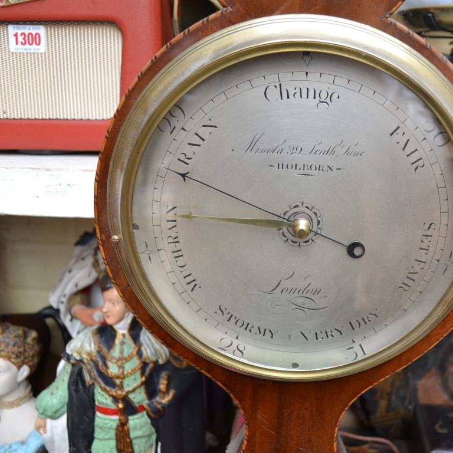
I need the width of the barometer pointer @ (294, 226). In cm, please. Answer: 0.8
Along whichever side is longest, how long is the barometer pointer @ (294, 226)? In cm, please. Answer: 12.4
How far into the scene is the brass bezel @ (288, 41), counting from the camera? In cm, please. Answer: 39.4
